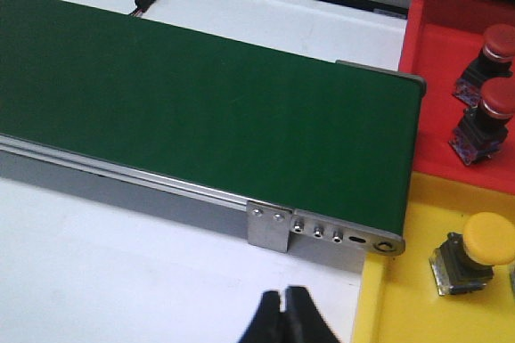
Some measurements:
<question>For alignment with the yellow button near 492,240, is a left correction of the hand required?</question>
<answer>No</answer>
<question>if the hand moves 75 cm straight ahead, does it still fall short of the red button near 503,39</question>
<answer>No</answer>
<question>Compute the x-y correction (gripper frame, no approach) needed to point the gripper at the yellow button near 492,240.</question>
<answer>Right by 13.2 cm, down by 5.2 cm</answer>
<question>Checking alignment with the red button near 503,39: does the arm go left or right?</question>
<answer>Right</answer>
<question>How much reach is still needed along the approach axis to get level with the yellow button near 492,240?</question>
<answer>16.4 cm</answer>
